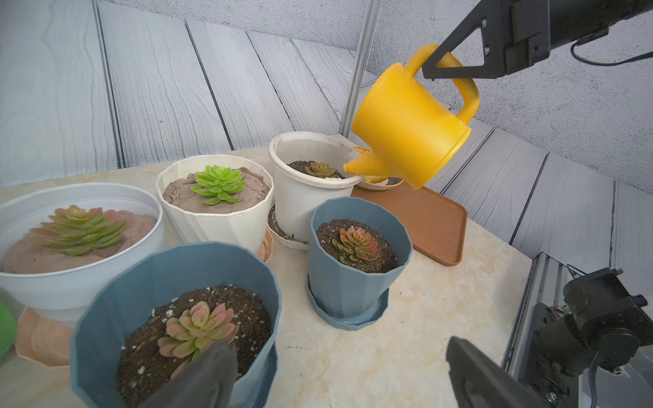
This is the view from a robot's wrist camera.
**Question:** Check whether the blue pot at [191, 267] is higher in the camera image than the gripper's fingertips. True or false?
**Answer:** True.

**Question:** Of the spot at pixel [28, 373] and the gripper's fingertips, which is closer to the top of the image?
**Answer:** The gripper's fingertips.

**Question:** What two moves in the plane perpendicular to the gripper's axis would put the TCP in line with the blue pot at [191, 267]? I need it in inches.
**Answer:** Left: 5.5 inches; down: 2.2 inches.

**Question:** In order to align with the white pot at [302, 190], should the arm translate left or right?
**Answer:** Left.

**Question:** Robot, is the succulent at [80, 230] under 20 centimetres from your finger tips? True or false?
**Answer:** False.

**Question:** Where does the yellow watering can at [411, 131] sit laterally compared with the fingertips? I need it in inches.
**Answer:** Right: 3.5 inches.

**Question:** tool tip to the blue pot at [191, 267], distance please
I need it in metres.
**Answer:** ~0.190 metres.

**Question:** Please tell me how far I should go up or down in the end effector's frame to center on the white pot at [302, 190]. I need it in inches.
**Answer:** Down: 1.5 inches.

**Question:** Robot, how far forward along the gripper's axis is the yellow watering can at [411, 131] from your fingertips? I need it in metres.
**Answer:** ~0.213 metres.

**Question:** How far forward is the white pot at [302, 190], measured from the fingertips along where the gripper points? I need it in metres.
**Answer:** ~0.265 metres.

